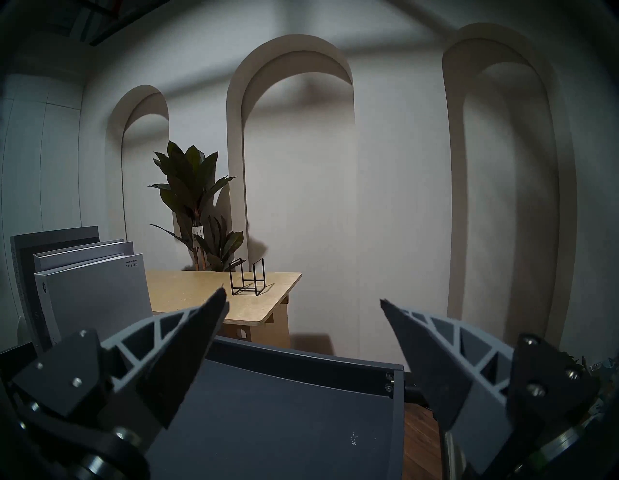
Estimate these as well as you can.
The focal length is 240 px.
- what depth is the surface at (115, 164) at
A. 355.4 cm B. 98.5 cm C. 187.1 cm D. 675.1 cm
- C. 187.1 cm
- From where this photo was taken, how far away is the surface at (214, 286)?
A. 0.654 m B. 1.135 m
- B. 1.135 m
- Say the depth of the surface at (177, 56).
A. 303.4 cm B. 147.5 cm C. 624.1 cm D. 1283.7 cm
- B. 147.5 cm
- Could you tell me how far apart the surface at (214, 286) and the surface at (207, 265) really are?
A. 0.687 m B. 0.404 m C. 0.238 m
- B. 0.404 m
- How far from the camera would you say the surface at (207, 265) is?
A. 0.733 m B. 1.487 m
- B. 1.487 m
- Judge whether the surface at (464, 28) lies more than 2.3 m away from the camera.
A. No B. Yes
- A. No
